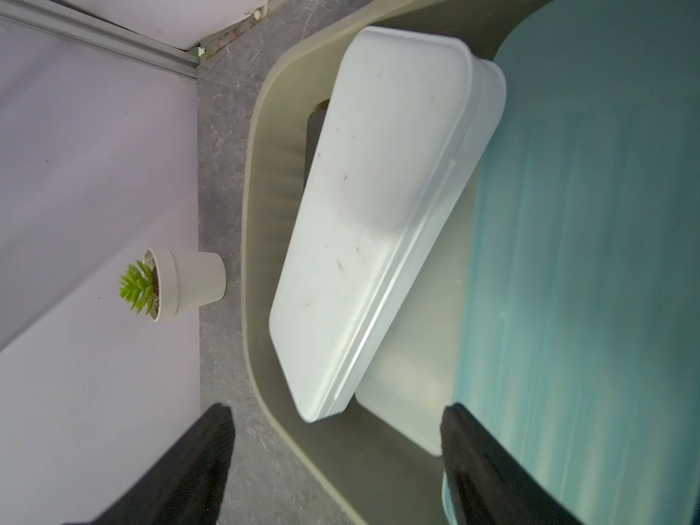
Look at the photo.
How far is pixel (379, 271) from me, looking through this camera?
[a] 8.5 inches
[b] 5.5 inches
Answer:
b
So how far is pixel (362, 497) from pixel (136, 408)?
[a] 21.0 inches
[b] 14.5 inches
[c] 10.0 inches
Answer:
a
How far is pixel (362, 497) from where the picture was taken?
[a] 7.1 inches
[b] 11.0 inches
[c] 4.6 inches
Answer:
a
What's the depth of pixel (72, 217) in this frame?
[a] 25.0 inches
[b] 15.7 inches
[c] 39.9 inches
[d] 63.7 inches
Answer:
b
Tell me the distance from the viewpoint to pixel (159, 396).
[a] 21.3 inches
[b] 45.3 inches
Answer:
a
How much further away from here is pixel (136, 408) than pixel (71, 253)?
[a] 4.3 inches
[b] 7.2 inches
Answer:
a
